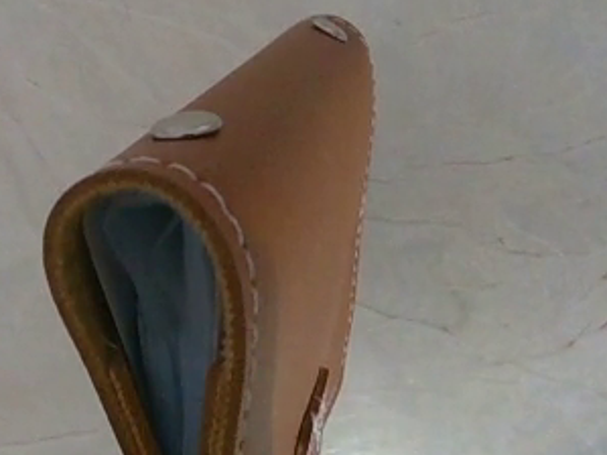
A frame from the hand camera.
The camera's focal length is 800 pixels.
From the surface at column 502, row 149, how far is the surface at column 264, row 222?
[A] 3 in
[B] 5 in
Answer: [B]
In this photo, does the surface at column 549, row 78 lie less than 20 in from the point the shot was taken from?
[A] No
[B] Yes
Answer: [B]
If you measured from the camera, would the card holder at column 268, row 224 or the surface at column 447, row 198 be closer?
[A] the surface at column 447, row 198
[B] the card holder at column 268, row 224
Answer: [B]
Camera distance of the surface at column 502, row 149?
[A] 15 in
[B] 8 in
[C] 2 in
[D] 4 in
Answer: [B]
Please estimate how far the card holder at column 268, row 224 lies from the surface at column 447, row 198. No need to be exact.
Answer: 5 in
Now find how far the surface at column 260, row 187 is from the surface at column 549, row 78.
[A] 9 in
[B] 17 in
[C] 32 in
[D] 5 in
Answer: [D]
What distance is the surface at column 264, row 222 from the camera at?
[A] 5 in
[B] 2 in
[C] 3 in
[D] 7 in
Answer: [C]
